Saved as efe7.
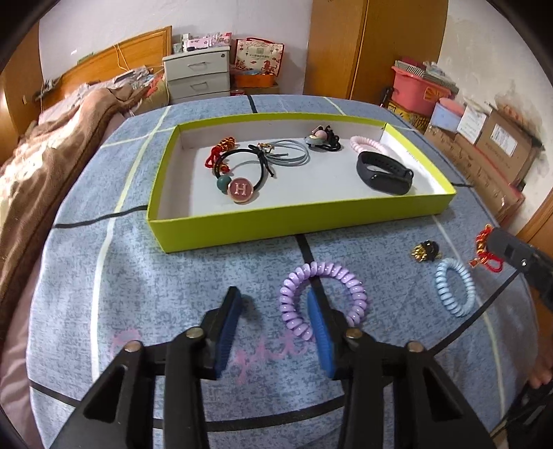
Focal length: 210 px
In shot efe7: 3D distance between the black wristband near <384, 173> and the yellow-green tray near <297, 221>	4.3 inches
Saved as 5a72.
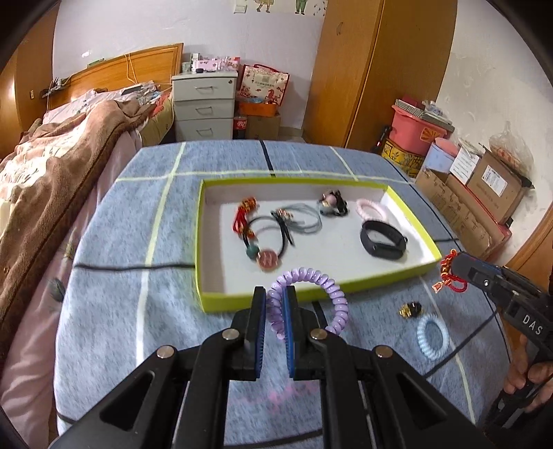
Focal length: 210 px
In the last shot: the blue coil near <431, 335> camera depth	6.5 inches
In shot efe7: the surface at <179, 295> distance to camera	4.7 inches
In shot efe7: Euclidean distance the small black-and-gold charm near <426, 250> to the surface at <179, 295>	7.3 inches
